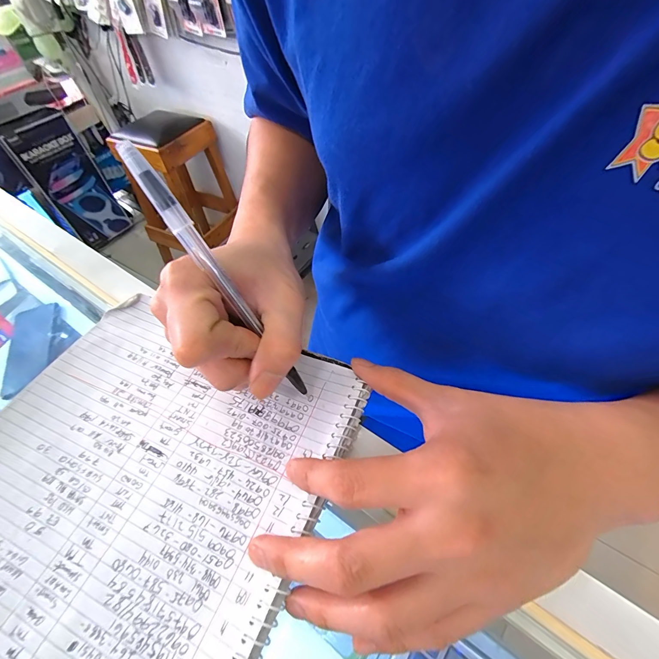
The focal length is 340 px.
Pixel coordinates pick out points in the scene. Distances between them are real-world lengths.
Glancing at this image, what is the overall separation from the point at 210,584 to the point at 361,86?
0.256 metres

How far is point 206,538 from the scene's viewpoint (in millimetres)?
173

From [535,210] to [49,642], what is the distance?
29.3 centimetres

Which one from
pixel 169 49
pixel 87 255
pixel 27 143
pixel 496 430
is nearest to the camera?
pixel 496 430

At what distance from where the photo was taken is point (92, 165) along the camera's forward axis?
179.2 centimetres

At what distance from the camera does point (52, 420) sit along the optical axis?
0.210 meters

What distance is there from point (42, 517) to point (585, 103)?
12.23 inches

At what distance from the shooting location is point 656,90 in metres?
0.117

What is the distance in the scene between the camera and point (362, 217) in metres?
0.239

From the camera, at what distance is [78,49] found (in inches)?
57.58

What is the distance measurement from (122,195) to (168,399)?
7.602 ft

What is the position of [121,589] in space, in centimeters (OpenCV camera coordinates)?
(-9.8, 12.2, 16.2)

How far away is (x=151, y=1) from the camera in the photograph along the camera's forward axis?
1.084 metres

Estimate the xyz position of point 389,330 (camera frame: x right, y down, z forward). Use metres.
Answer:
(0.049, 0.001, 0.280)

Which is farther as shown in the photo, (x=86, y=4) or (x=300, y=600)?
(x=86, y=4)

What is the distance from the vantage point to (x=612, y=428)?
162 millimetres

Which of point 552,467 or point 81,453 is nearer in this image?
point 552,467

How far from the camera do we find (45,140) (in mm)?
1620

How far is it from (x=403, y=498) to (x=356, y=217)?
180 mm

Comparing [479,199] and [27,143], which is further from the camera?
[27,143]

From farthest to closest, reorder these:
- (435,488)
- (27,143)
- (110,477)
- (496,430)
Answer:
(27,143), (110,477), (496,430), (435,488)

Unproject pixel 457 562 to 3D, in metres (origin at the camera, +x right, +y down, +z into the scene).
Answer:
(0.050, 0.090, 0.132)

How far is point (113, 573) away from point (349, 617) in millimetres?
116
